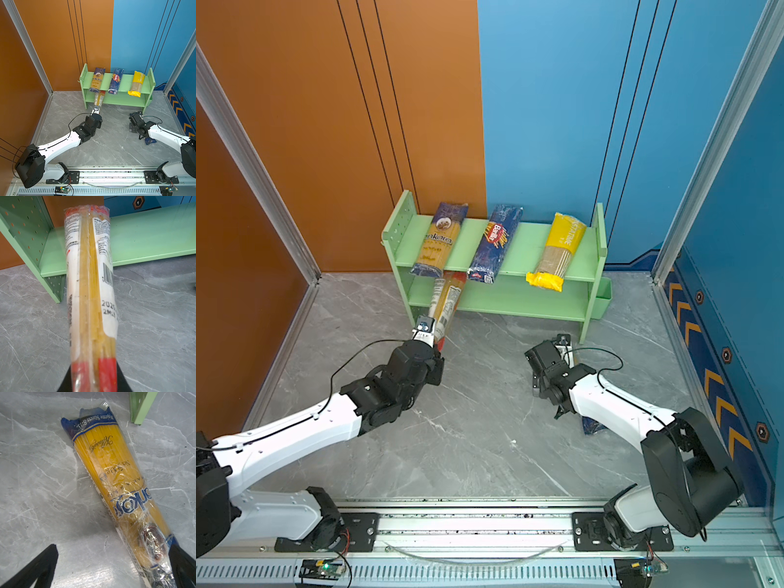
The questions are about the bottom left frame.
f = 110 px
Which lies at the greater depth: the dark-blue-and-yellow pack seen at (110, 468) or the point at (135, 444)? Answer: The point at (135, 444).
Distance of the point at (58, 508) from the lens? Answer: 0.16m.
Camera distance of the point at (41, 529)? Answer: 0.16m.
